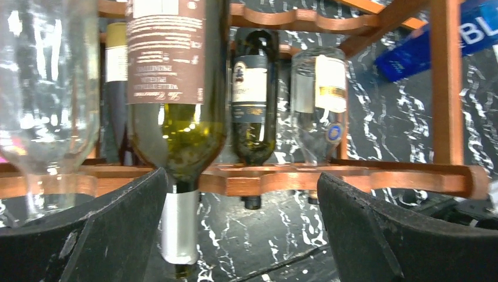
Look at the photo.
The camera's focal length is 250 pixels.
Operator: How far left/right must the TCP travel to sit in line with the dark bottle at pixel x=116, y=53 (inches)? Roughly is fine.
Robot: 7 inches to the left.
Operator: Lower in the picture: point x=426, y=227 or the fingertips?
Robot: In the picture, point x=426, y=227 appears lower than the fingertips.
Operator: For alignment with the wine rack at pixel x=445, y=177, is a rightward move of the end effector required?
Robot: Yes.
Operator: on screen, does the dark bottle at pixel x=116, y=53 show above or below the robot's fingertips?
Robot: In the camera image, the dark bottle at pixel x=116, y=53 is above the robot's fingertips.
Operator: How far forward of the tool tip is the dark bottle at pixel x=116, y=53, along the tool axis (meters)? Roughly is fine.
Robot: Looks like 0.24 meters.
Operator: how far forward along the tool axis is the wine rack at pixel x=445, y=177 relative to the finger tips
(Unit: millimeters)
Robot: It's 37 millimeters.
